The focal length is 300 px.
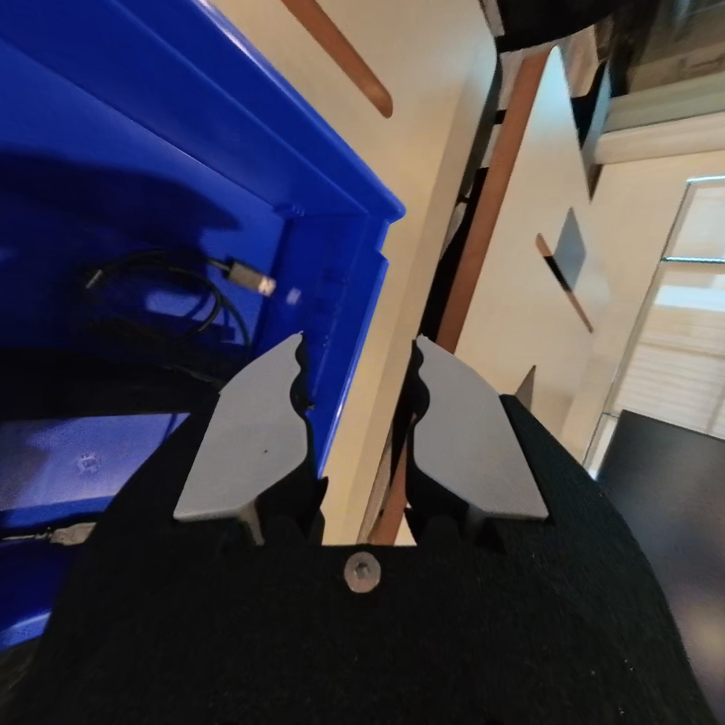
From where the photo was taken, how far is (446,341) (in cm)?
40.0

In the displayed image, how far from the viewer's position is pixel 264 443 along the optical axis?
0.247ft

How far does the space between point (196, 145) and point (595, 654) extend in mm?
248

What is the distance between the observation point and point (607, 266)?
10.032ft

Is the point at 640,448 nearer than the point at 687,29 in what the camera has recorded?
Yes

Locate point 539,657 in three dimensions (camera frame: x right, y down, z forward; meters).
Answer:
(0.023, 0.039, 0.040)

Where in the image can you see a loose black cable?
(221, 305)

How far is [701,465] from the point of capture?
162.9 centimetres

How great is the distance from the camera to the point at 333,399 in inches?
8.06

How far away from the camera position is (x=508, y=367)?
0.57m

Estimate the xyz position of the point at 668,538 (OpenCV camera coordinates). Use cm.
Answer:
(170.0, 98.0, 169.2)

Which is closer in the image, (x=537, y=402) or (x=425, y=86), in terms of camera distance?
(x=425, y=86)

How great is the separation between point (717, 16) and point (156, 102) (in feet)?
13.13

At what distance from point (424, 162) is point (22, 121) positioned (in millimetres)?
324

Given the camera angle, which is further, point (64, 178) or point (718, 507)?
point (718, 507)

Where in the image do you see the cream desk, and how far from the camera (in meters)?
(423, 137), 0.332 meters

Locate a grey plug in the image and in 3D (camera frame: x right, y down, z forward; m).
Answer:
(251, 276), at (-0.084, -0.065, 0.231)

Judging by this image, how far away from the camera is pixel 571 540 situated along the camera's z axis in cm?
5.6

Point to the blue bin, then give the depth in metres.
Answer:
(275, 157), 0.169 metres

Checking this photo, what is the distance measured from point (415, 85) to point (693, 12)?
145.37 inches

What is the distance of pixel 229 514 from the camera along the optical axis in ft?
0.20
